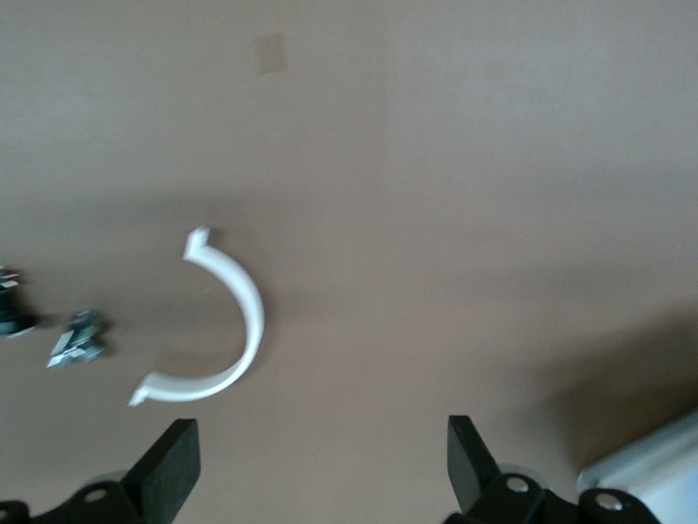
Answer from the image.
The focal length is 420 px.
How far away does pixel (406, 485) sit from the point where this was shot in mm? Just the number. Answer: 497
Out of pixel (107, 254) and pixel (396, 429), which is closer in? Answer: pixel (107, 254)
Depth to pixel (612, 334), please. Measure in mm. Just the number. Answer: 451
